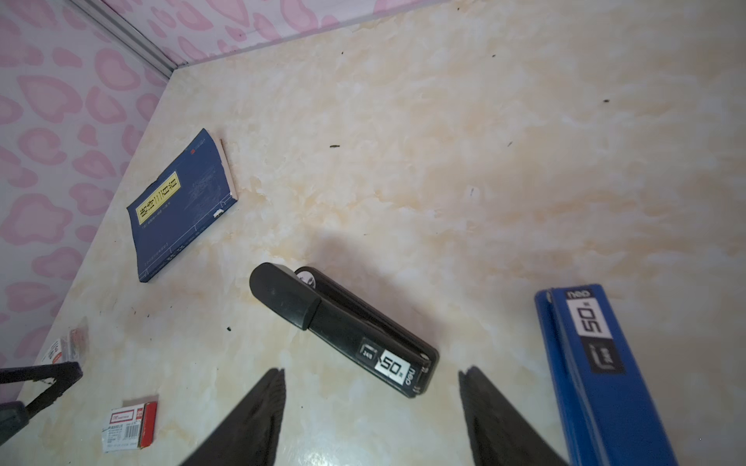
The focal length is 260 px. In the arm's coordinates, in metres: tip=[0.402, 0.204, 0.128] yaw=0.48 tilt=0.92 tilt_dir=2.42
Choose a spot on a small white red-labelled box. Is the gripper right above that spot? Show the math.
Small white red-labelled box: pixel (130, 424)
Where the gripper would land: (425, 363)
Gap right in the image ≈ -0.339 m
Gap up in the image ≈ -0.066 m
Image right, in the arm's axes = (cos(yaw), sin(yaw)) = (cos(0.48), sin(0.48)) = (0.887, 0.462)
Image up, in the arm's axes = (-sin(yaw), cos(yaw)) = (-0.462, 0.887)
Move = gap right · image right + gap up · image up = -0.339 · (0.887, 0.462) + (-0.066) · (-0.462, 0.887) = (-0.270, -0.215) m
Goal = tip + move = (0.402, 0.204) + (-0.270, -0.215) = (0.132, -0.011) m
Distance to move = √((-0.270)² + (-0.215)²) = 0.345 m
Lined up (within 0.02 m)? 0.345 ≥ 0.02, so no
